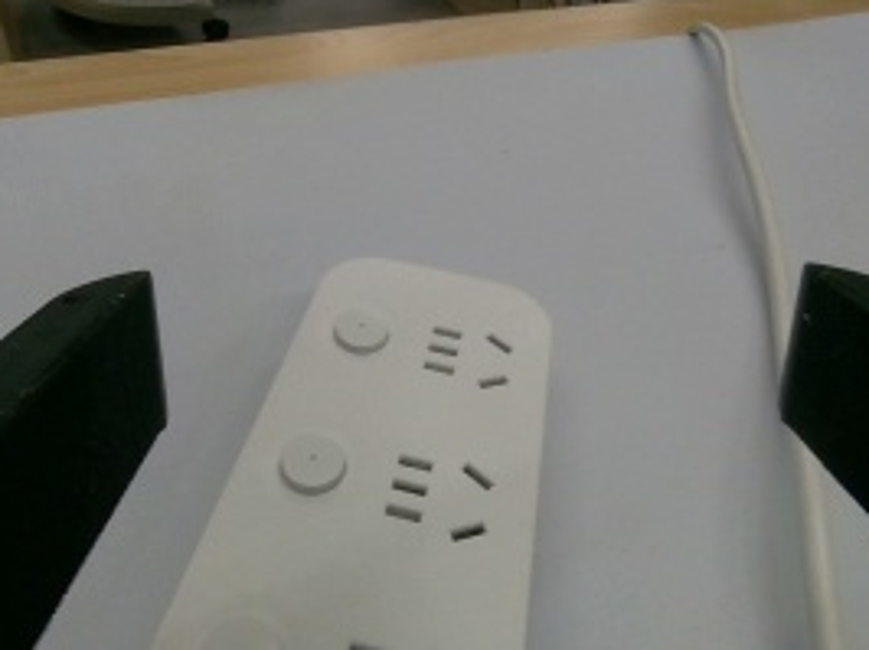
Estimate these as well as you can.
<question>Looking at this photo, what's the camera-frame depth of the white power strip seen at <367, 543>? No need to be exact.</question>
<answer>Roughly 15 centimetres.</answer>
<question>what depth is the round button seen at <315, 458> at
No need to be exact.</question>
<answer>The depth is 16 centimetres.</answer>
